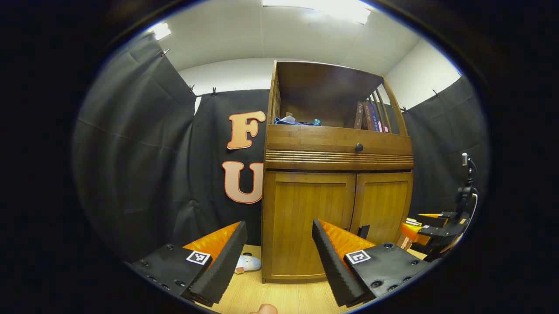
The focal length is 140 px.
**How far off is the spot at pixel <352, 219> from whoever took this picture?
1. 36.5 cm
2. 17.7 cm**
1

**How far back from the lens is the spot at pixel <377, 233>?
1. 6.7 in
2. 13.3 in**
2

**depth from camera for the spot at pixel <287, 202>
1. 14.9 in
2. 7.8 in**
1

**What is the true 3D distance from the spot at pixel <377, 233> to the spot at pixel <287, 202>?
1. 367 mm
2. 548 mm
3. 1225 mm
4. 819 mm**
1

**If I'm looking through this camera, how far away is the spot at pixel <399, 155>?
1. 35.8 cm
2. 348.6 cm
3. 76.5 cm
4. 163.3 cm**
1

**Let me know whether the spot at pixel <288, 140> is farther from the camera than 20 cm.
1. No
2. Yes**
2

